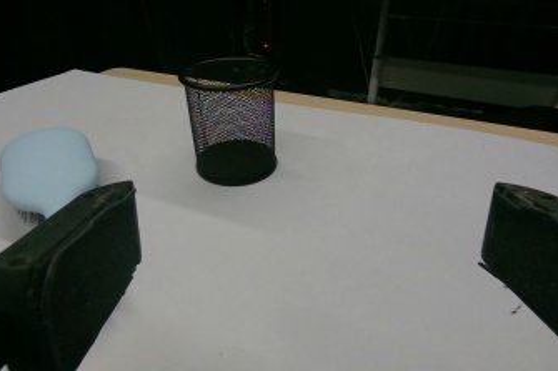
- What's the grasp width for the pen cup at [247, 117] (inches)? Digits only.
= 2.9
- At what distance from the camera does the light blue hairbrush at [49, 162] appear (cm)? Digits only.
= 30.5
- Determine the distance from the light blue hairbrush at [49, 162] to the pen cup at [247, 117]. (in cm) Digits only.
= 17.2
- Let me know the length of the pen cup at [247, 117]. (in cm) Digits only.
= 12.3
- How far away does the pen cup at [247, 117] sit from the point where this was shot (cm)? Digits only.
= 31.1
